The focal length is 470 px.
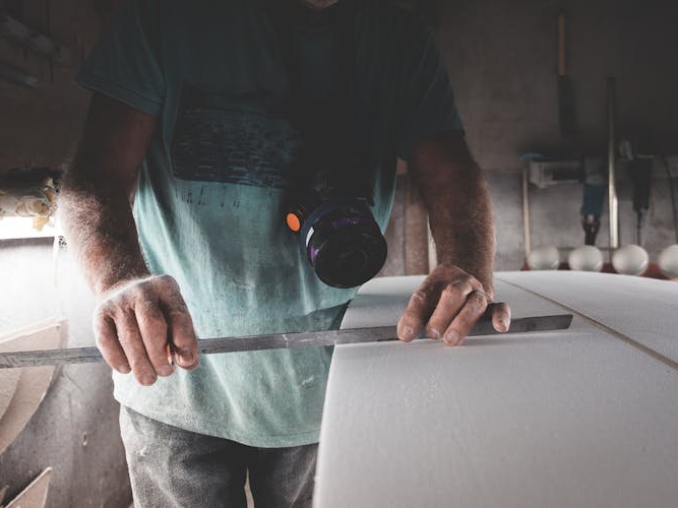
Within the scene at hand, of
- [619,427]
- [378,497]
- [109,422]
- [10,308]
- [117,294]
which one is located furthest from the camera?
[109,422]

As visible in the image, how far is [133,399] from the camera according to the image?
106 centimetres

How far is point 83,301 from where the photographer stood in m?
1.88

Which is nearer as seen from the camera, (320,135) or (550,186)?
(320,135)

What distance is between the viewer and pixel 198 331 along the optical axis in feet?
3.47

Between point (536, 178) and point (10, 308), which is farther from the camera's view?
point (536, 178)

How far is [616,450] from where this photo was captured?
38 cm

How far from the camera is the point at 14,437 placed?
1.43m

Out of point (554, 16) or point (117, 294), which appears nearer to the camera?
point (117, 294)

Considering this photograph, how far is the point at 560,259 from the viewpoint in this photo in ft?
10.9

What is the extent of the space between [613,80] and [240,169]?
3.29m

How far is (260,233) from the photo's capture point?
3.31ft

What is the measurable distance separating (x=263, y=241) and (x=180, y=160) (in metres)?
0.24

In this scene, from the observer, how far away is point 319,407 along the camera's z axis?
1.11 meters

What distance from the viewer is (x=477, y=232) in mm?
1059

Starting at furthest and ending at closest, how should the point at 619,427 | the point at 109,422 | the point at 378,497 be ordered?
1. the point at 109,422
2. the point at 619,427
3. the point at 378,497

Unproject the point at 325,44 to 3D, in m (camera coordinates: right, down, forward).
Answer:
(-0.03, -0.47, 1.05)

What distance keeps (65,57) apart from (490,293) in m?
1.67

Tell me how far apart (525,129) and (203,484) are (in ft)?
10.7

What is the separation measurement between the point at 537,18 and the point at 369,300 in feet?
10.4

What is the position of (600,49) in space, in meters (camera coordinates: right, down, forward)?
(1.84, -1.44, 3.34)

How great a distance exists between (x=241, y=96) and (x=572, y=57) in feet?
10.4

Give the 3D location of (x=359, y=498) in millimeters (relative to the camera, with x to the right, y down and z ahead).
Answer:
(14, 169, 324)
